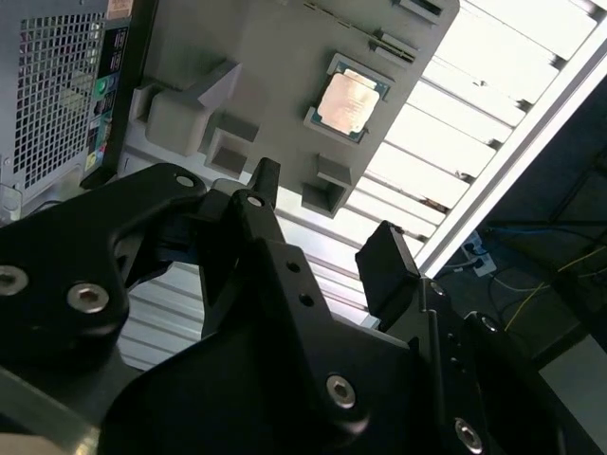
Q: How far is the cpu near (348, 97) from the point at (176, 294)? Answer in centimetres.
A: 31.6 cm
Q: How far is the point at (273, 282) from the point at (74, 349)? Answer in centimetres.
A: 3.7 cm
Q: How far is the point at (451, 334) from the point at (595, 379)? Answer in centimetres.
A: 191.0 cm
